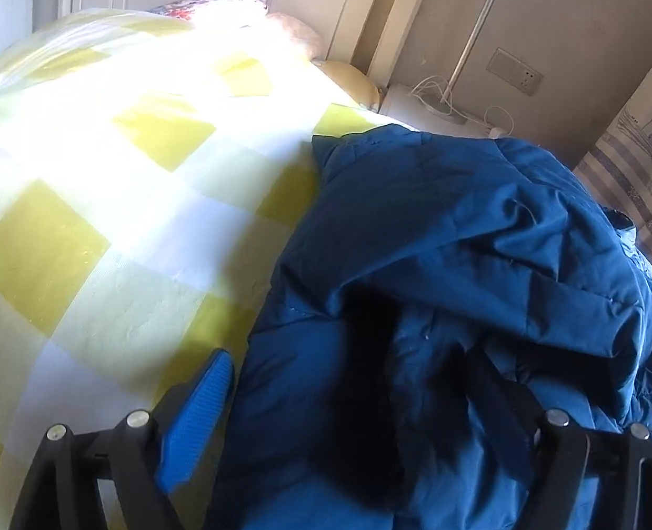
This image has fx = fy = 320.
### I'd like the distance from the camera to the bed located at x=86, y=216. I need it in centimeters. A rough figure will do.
13

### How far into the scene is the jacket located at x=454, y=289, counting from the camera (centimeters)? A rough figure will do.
10

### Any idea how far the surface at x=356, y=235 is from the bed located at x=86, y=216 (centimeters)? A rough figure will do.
13

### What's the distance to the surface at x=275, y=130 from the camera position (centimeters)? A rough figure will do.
23

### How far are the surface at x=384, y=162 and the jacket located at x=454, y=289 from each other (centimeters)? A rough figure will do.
8

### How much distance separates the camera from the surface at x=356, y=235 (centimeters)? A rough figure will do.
12

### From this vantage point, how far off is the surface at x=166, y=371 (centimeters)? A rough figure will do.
12

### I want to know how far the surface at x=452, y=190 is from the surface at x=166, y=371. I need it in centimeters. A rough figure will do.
13

